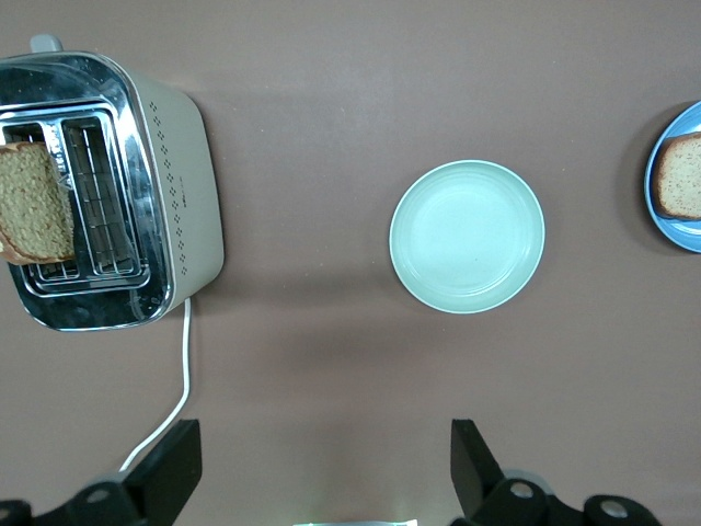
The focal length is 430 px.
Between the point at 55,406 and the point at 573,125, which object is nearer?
the point at 573,125

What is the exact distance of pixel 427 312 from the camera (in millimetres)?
588

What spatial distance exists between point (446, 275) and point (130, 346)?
456 millimetres

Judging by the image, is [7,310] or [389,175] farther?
[7,310]

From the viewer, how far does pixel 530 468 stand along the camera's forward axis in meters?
0.64

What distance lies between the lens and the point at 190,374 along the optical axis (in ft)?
2.00

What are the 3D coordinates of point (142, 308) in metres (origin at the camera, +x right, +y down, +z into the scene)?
(-0.201, 0.039, 0.402)

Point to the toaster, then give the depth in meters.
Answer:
(181,197), 0.430 meters

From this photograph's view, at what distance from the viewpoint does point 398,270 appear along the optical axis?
553mm

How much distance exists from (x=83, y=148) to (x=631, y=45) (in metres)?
0.63

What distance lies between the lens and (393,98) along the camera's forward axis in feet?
1.74

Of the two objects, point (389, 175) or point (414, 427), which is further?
point (414, 427)

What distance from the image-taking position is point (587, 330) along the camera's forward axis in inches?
23.26

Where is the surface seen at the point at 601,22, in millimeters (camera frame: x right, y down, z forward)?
(299, -297, 509)

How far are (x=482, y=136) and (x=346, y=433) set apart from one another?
458 mm

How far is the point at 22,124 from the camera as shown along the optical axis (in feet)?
1.20

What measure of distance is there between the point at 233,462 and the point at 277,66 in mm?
566

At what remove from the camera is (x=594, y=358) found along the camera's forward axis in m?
0.60
